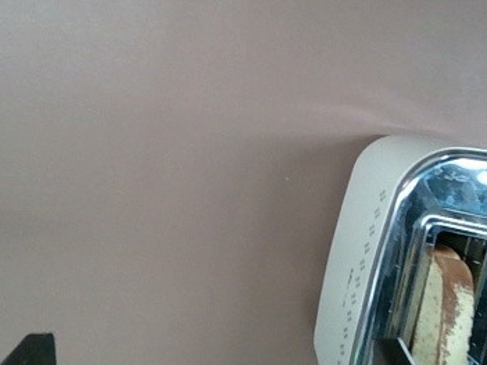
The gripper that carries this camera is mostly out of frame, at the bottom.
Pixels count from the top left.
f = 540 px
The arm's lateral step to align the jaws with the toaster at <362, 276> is 9.0 centimeters to the right.
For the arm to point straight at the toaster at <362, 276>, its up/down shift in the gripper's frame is 5.4 centimeters down.
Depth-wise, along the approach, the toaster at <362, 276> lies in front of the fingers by 21.5 centimeters.
